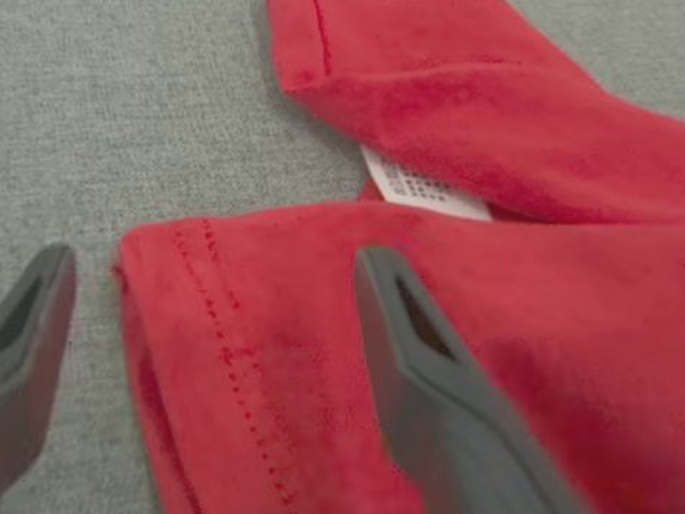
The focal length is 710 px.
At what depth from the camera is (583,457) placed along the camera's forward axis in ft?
0.39

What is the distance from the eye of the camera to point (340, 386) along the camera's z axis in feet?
0.38

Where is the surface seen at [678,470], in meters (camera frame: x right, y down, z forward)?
(0.047, 0.030, 0.113)

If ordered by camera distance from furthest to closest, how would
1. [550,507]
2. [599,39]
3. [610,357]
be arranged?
[599,39] → [610,357] → [550,507]

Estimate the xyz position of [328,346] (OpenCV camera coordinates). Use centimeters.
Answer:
(-0.3, 1.4, 11.8)

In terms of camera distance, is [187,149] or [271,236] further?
[187,149]

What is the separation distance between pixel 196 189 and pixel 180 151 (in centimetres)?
1.0

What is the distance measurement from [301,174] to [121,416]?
65 mm

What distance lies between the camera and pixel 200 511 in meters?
0.11

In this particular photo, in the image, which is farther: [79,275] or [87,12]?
[87,12]

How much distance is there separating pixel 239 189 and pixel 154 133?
0.02 metres

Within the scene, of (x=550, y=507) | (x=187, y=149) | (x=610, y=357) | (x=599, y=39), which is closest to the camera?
(x=550, y=507)

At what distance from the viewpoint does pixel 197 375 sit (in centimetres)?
11.2

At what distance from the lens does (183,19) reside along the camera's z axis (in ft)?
0.55

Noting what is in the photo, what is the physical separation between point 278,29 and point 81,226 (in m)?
0.07

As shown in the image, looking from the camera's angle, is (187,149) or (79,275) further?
(187,149)

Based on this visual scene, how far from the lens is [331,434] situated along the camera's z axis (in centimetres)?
11.3

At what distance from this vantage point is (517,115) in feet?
0.52

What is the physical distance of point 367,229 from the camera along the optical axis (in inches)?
5.02

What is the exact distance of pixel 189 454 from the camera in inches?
4.27

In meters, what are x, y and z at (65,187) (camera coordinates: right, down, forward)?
(-0.055, -0.013, 0.132)
